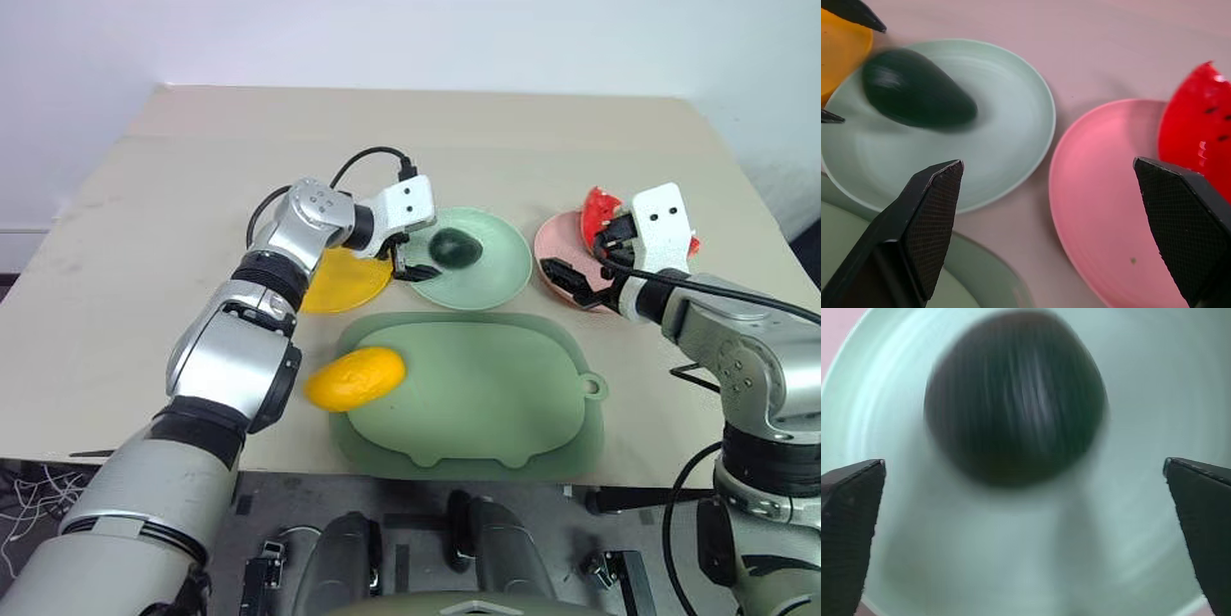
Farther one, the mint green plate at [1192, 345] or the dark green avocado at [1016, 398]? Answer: It would be the mint green plate.
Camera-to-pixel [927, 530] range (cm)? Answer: Close to 15.6 centimetres.
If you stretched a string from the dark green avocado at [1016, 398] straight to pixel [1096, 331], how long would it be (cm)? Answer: About 6.8 centimetres, straight-line.
